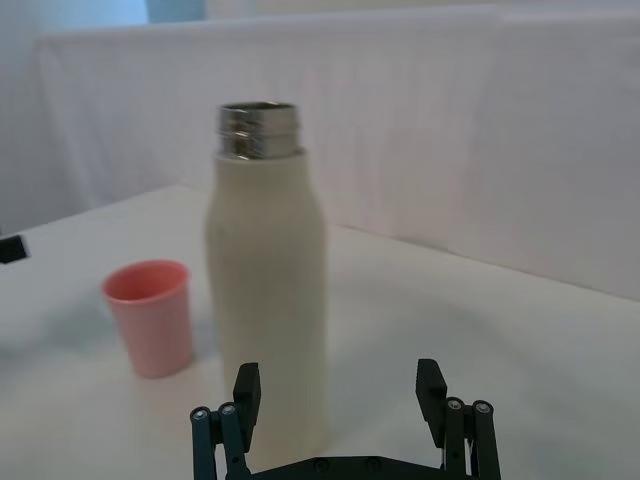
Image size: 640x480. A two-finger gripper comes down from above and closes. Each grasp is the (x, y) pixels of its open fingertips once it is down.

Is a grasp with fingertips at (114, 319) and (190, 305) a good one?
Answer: No

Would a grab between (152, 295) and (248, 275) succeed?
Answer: No

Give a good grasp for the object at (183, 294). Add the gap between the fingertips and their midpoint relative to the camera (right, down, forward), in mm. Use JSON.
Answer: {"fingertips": [[95, 321], [205, 294]], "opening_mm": 88, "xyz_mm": [-143, 52, 331]}

